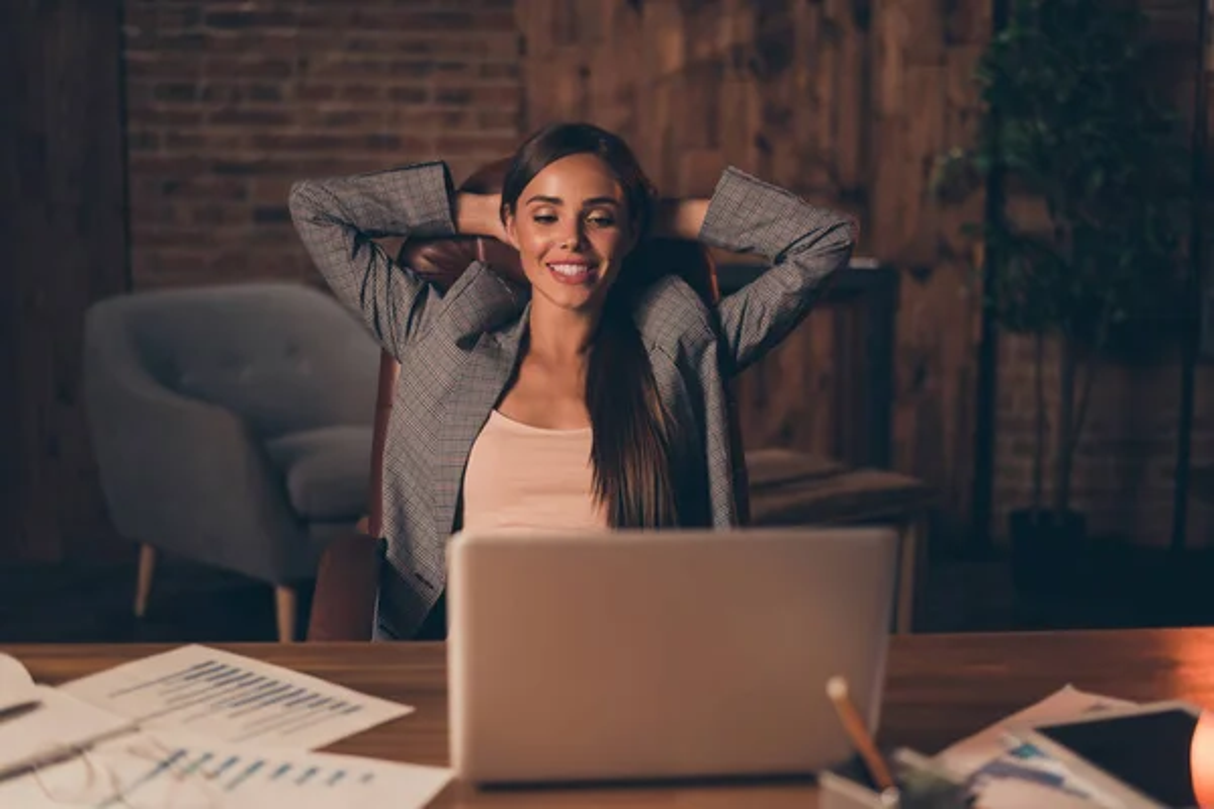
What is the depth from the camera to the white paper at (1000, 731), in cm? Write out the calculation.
Opposite edges: (934, 757), (1135, 703)
Actual span across the view ~ 18.2 cm
Span in pixels = sqrt((1135 - 934)**2 + (757 - 703)**2) = 208 px
Focal length ~ 1590 px
Distance from the camera = focal length * actual span / span in pixels = 1590 * 18.2 / 208 = 139.1 cm
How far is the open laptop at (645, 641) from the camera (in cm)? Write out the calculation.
Opposite edges: (446, 655), (889, 646)
Actual span across the view ~ 32.4 cm
Span in pixels = sqrt((889 - 446)**2 + (655 - 646)**2) = 443 px
Distance from the camera = focal length * actual span / span in pixels = 1590 * 32.4 / 443 = 116.3 cm
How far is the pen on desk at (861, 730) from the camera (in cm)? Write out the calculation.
Opposite edges: (831, 677), (886, 790)
Actual span across the view ~ 8.0 cm
Span in pixels = sqrt((886 - 831)**2 + (790 - 677)**2) = 126 px
Distance from the camera = focal length * actual span / span in pixels = 1590 * 8.0 / 126 = 101.0 cm
